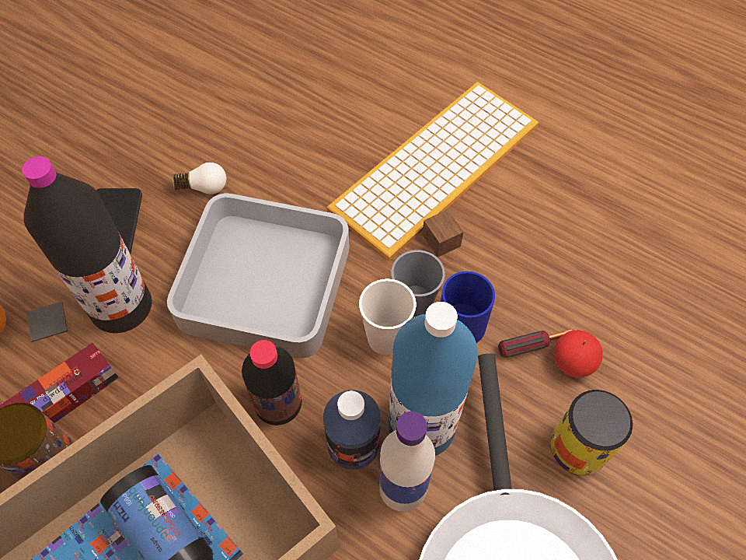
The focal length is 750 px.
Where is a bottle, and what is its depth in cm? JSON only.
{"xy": [406, 463], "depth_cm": 78.8}
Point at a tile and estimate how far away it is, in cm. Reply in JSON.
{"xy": [47, 321], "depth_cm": 105.3}
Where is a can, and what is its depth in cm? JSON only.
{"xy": [590, 432], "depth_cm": 86.5}
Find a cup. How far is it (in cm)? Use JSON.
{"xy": [420, 277], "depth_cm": 106.6}
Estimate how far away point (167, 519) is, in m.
0.824
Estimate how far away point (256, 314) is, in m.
1.059
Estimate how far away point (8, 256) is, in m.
1.110
